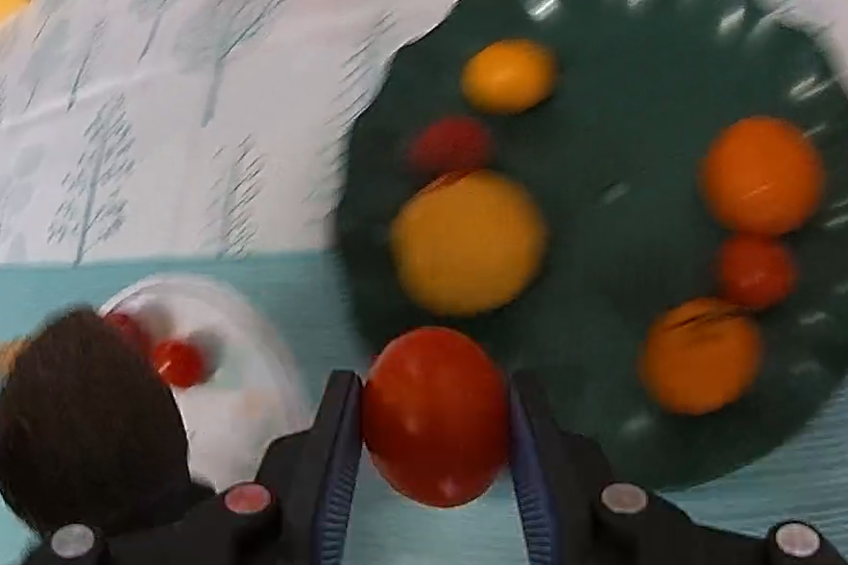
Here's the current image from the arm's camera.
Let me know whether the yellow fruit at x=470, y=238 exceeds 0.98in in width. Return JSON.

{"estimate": true}

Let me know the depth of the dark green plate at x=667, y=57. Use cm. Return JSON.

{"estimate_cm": 25.0}

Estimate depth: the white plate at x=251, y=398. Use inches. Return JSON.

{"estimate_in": 10.5}

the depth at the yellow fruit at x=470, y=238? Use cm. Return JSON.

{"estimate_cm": 20.7}

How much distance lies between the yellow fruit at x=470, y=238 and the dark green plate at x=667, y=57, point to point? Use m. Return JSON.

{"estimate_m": 0.136}

